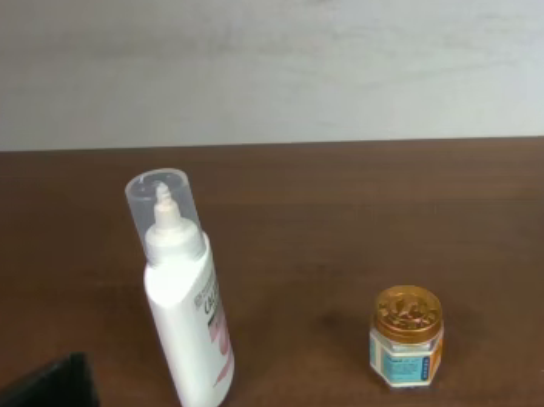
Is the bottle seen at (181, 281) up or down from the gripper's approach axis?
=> Move down.
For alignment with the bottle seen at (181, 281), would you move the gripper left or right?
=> Left!
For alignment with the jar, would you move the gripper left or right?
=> Right!
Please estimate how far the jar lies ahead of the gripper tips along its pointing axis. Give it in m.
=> Roughly 0.153 meters ahead of the tips.
